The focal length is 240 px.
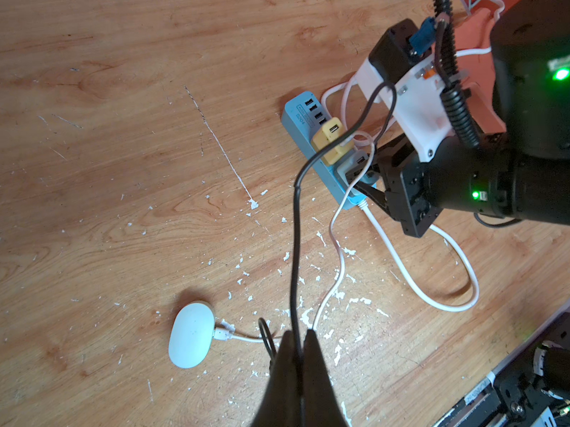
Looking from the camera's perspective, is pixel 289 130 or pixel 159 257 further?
pixel 289 130

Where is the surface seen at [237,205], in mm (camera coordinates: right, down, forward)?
(-60, -11, 314)

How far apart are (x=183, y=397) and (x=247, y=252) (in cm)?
15.7

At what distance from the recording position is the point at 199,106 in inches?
12.86

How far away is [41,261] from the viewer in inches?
10.54

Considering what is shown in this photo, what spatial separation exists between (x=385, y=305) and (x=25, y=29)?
56.2 cm

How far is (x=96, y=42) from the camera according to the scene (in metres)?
0.32

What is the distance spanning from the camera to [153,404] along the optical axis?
0.867 feet

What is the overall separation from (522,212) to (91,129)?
427 millimetres

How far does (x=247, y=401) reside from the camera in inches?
10.99

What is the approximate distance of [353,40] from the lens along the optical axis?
39.4cm

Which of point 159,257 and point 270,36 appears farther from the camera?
point 270,36

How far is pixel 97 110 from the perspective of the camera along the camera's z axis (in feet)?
0.99

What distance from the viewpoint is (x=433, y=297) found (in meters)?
0.34

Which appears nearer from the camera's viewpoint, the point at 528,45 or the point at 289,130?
the point at 528,45

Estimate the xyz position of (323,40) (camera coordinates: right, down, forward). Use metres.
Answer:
(0.064, -0.267, 0.383)

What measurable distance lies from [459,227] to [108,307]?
0.48m

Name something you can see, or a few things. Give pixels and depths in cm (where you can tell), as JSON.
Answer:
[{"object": "thin white lead", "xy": [342, 266], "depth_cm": 32.2}, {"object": "black cable", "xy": [296, 240]}, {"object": "pale green case", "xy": [191, 340], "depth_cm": 25.6}]
